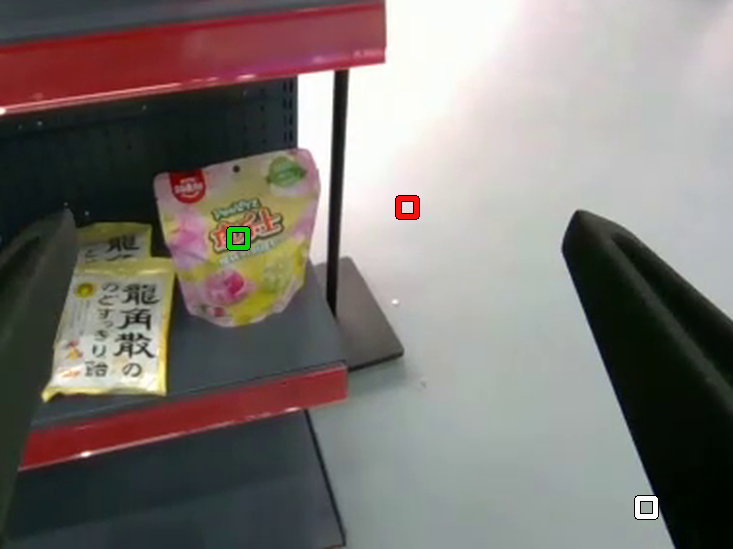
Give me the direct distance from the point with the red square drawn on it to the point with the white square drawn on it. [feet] 2.9 feet
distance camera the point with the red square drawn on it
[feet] 5.9 feet
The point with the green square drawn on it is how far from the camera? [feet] 2.2 feet
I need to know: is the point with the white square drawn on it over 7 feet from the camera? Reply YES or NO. NO
